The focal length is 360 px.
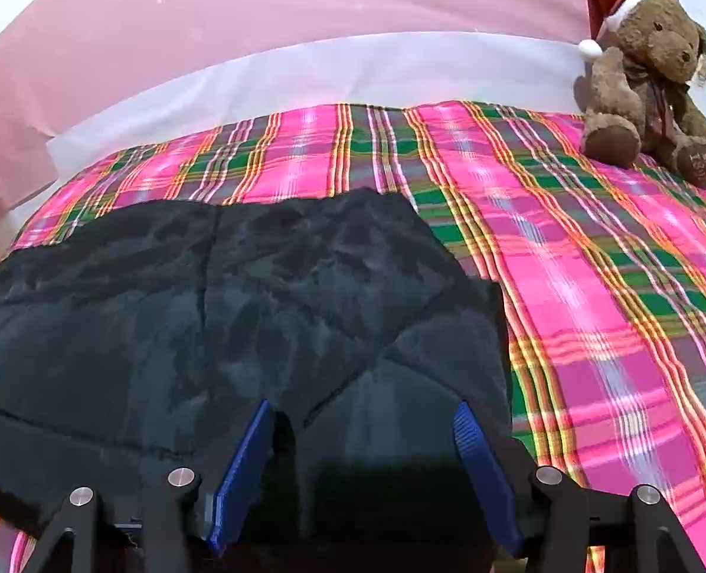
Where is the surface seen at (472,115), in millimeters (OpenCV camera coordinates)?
(230, -338, 632)

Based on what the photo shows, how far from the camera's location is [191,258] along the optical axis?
190 millimetres

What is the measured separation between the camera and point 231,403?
0.128m

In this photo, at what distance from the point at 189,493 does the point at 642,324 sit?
1.072ft

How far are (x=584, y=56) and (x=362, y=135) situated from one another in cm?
51.0

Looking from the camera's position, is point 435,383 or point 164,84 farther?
point 164,84

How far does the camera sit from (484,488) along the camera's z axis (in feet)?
0.252

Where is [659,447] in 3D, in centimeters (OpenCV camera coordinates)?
(20.0, 10.0, 15.6)

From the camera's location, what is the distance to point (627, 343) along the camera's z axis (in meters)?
0.223

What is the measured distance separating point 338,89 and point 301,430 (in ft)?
2.443

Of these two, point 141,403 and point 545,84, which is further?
point 545,84

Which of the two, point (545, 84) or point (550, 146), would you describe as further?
point (545, 84)

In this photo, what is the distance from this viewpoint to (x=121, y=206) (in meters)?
0.516

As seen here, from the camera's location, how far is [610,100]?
0.451 meters

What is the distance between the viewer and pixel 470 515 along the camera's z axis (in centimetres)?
10.2

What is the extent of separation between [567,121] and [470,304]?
711 millimetres

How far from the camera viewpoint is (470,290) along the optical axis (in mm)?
178

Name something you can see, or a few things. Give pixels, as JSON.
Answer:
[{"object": "brown teddy bear", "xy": [647, 75]}]
